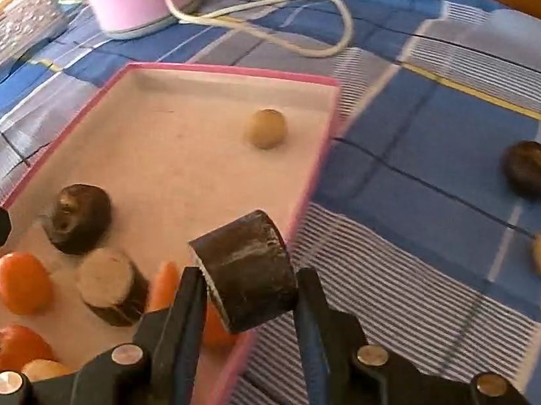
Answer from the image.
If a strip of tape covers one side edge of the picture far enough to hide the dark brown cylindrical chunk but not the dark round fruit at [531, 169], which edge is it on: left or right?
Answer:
left
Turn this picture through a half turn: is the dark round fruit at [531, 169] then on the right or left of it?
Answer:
left
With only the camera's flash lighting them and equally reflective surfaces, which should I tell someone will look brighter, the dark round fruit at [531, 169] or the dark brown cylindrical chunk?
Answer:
the dark brown cylindrical chunk
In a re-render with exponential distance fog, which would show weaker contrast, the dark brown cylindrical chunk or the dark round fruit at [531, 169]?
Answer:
the dark round fruit
